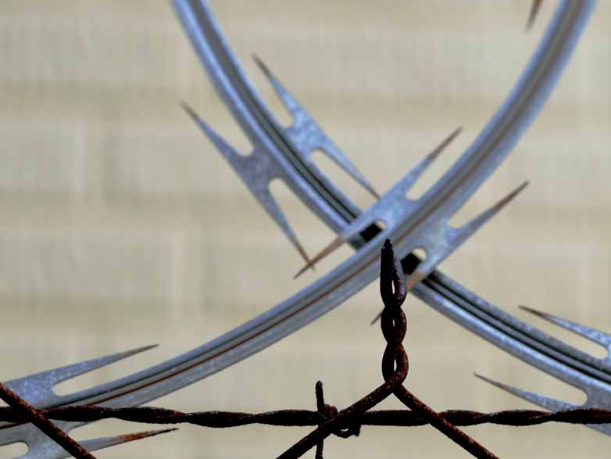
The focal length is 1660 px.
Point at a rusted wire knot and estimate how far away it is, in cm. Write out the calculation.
Position in the image: (393, 313)
Edge pixels: (387, 239), (394, 372)
Apparent size = sqrt((394 - 387)**2 + (372 - 239)**2) = 133 px
Physical size ~ 2.4 cm
Depth = focal length * physical size / apparent size = 1660 * 2.4 / 133 = 30.0 cm
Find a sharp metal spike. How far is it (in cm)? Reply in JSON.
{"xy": [604, 428], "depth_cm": 34.5}
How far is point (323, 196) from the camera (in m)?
0.372
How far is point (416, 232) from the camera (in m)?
0.365
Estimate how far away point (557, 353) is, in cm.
35.3
